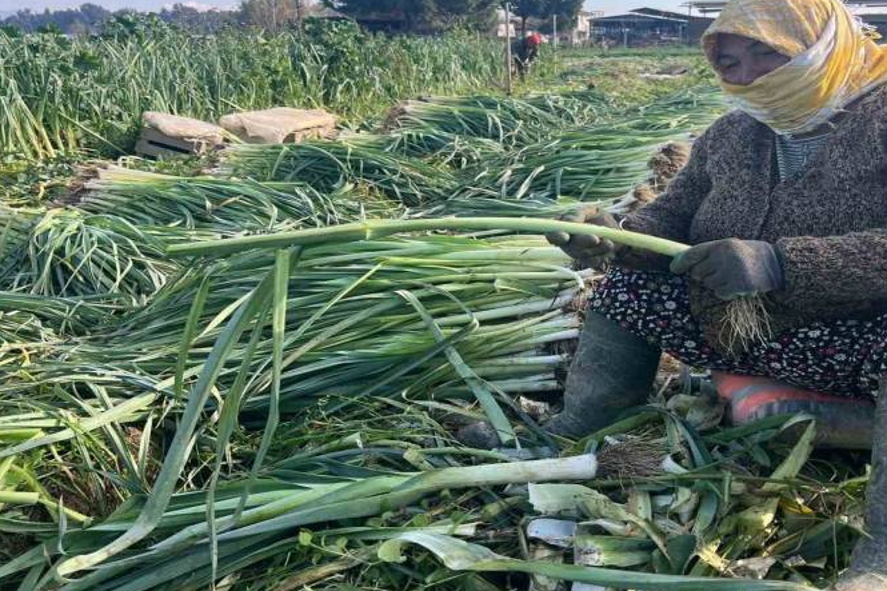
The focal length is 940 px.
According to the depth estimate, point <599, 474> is 1.4 meters from the camera.
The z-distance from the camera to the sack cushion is 1.4 meters.
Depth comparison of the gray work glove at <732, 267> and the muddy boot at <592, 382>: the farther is the muddy boot.
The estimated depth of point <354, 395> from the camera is 1.7 meters.
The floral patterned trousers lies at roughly 1.4 meters from the camera.
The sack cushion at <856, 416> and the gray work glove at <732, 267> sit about 0.3 meters from each other.
